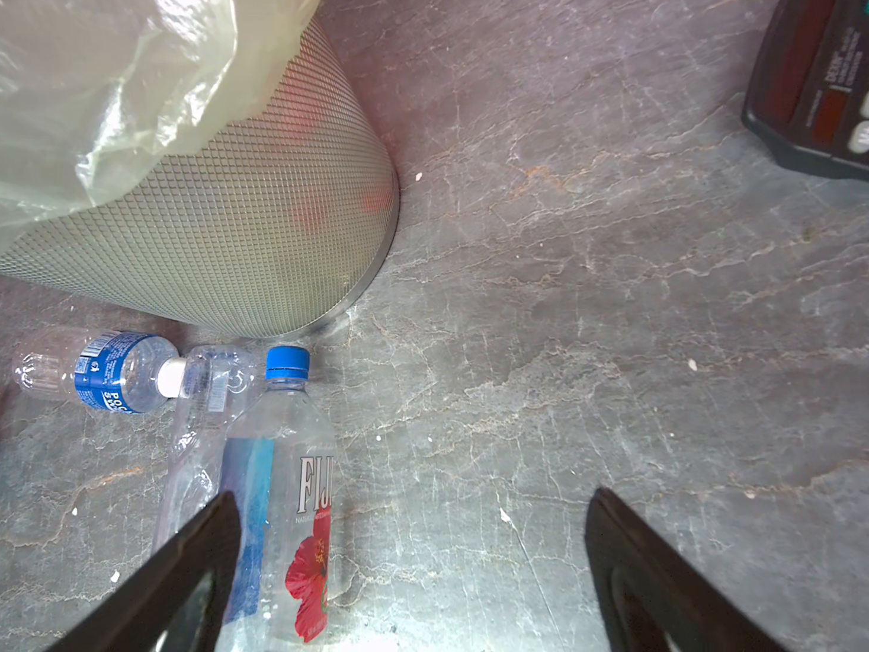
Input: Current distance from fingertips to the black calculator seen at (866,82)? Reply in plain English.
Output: Approximately 0.330 metres.
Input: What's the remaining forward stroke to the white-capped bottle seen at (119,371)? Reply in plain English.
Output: 0.193 metres forward.
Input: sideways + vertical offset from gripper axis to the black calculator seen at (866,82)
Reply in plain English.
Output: It's 0.257 metres right and 0.085 metres up in the gripper's frame.
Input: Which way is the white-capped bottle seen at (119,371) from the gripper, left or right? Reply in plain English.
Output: Should be left.
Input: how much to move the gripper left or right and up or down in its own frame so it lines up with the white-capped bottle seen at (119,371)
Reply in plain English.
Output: You'd move 0.232 metres left and 0.109 metres down.
